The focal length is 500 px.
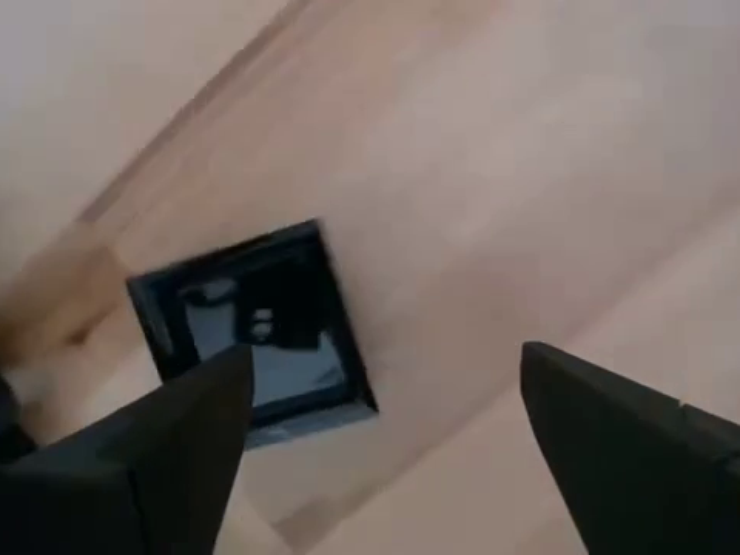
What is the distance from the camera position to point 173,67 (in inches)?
6.25

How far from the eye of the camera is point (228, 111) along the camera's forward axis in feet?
0.529

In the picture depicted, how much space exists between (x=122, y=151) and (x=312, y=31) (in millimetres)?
74

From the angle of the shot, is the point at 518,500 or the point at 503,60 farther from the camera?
the point at 518,500

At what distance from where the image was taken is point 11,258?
0.551 feet

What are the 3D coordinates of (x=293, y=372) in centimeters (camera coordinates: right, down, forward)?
(-2.7, 3.3, 17.3)

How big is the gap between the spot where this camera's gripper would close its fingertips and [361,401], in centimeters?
7.1

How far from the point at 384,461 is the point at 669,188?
0.133 metres

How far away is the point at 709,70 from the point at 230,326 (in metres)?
0.174

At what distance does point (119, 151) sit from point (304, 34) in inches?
2.84

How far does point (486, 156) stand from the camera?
0.163m

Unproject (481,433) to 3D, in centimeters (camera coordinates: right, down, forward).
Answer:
(3.9, 5.5, 17.8)

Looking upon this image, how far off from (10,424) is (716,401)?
0.795 ft

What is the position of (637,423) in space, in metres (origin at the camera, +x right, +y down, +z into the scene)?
(0.038, 0.021, 0.072)

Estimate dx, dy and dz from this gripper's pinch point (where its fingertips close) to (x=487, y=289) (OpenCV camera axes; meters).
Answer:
(0.035, -0.016, 0.060)

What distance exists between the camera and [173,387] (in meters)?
0.080

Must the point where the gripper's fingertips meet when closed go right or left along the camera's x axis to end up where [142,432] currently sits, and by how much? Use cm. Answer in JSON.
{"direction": "left", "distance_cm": 3.5}

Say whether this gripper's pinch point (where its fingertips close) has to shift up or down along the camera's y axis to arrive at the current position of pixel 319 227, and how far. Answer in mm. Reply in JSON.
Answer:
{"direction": "up", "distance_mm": 37}

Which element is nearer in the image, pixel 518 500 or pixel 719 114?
pixel 719 114

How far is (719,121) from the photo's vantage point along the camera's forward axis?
0.161 meters

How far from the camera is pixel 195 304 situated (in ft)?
0.552

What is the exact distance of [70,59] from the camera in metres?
0.158

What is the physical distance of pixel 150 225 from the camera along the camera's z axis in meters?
0.167
